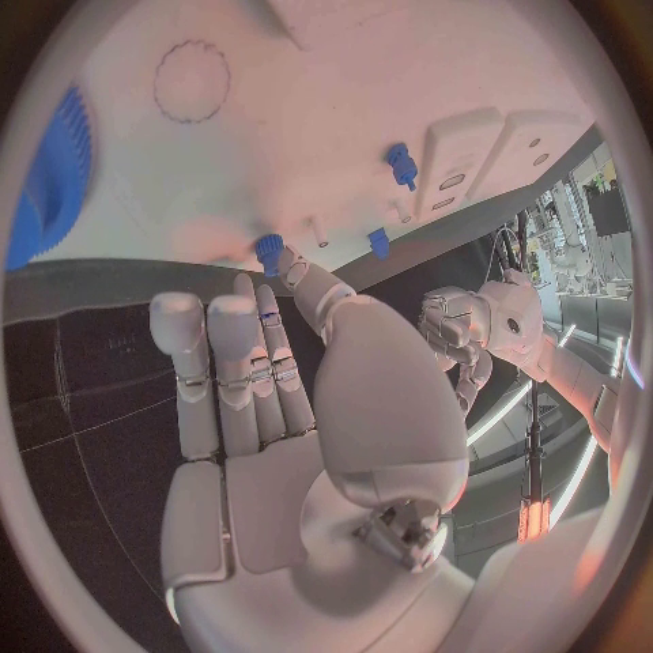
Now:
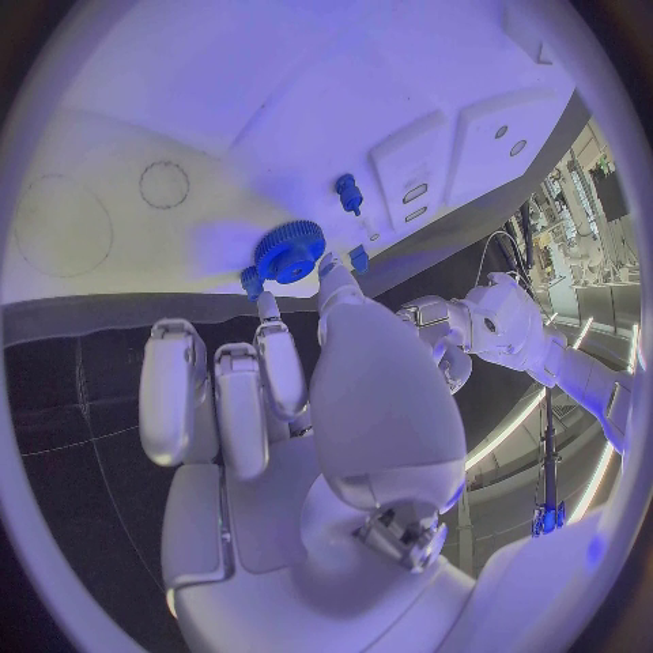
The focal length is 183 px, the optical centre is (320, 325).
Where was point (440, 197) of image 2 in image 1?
[467, 191]
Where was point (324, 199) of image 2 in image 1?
[372, 166]
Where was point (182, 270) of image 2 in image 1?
[186, 228]
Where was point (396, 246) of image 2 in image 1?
[410, 234]
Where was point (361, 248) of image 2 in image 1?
[382, 231]
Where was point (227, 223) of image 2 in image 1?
[260, 168]
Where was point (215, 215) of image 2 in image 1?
[248, 152]
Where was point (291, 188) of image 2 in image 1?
[346, 141]
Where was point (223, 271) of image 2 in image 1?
[236, 236]
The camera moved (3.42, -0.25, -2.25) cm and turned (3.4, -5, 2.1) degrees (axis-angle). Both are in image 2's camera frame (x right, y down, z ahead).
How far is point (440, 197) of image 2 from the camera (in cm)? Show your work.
Same point in image 1: (467, 191)
Lens distortion: too large to triangulate
Depth ~ 15.1 cm
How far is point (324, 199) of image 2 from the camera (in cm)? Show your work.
Same point in image 1: (372, 166)
Lens distortion: too large to triangulate
Depth ~ 11.8 cm
